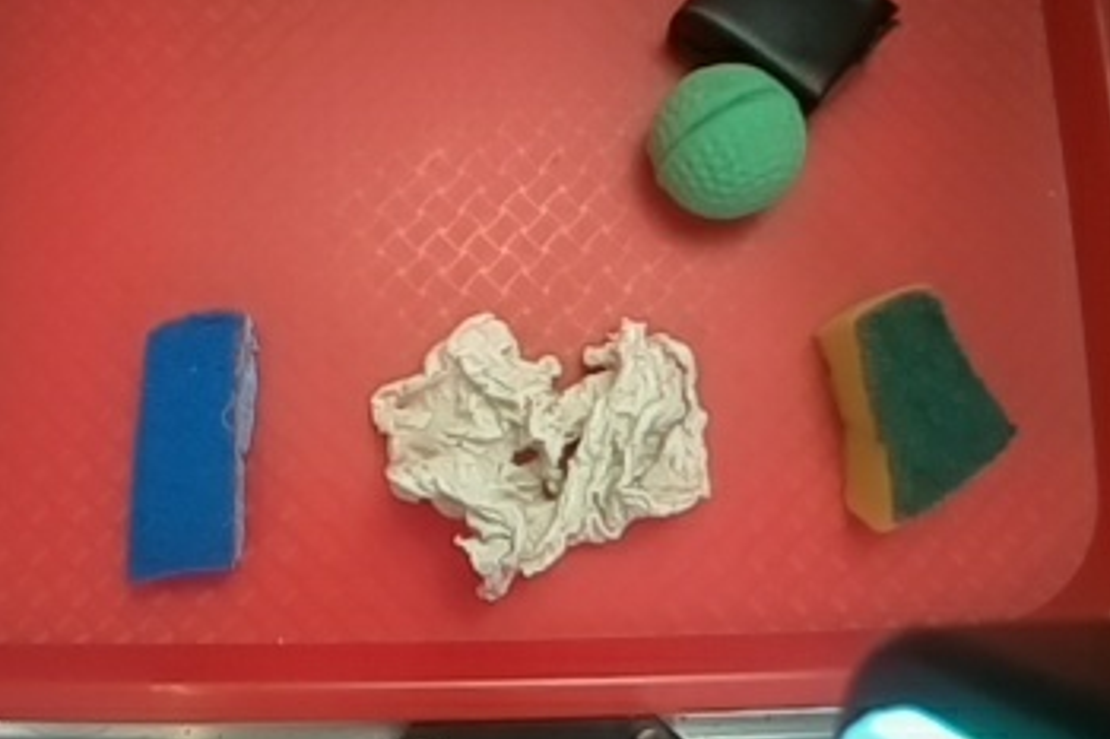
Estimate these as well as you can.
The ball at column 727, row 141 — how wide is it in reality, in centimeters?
4.1 cm
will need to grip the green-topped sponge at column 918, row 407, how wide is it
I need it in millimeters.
39 mm
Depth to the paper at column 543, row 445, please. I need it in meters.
0.275 m
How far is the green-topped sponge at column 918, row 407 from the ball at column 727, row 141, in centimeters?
8.5 cm
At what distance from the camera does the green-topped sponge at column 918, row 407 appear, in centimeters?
27.0 cm
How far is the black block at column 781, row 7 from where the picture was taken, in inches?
11.3 in
